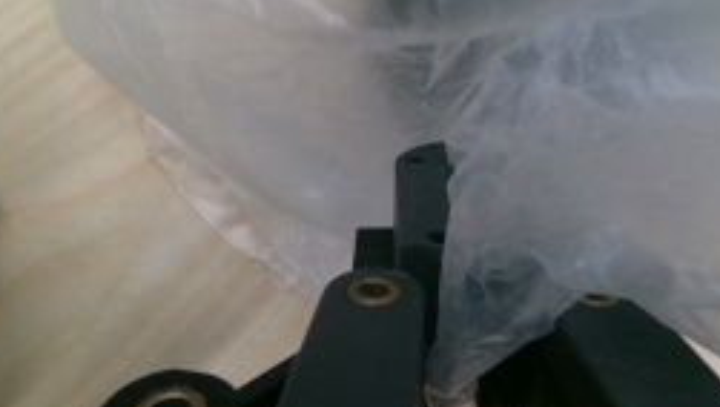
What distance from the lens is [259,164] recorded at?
0.502 feet

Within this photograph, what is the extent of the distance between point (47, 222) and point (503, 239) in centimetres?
11.6

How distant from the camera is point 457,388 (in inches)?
3.19

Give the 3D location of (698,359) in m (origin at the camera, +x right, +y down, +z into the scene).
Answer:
(0.035, 0.016, 0.062)

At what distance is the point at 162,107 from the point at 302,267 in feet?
0.184

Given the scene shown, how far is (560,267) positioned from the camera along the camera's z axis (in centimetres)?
8.2

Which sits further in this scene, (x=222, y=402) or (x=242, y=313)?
(x=242, y=313)

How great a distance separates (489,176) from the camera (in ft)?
0.312

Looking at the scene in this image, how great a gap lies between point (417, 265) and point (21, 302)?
0.349ft

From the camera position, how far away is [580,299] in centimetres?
7.6

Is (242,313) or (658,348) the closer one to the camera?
(658,348)

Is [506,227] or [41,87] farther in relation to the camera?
[41,87]

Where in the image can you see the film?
(655, 141)

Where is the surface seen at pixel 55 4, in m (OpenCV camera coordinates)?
(-0.082, -0.054, 0.174)

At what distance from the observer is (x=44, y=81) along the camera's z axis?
0.167m

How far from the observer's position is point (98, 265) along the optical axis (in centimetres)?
15.1

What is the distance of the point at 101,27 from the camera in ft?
0.558

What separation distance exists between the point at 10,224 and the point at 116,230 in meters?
0.024
